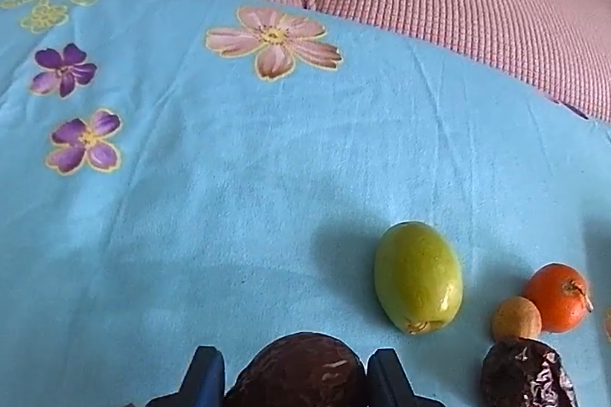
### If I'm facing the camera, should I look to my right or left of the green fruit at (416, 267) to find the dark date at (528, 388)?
Left

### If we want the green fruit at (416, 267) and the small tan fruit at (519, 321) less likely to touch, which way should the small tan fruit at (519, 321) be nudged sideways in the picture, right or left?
Right

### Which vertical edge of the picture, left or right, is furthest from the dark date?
Left

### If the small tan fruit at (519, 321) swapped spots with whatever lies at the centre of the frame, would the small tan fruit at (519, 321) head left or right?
Left

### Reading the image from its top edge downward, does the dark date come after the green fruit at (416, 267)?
Yes

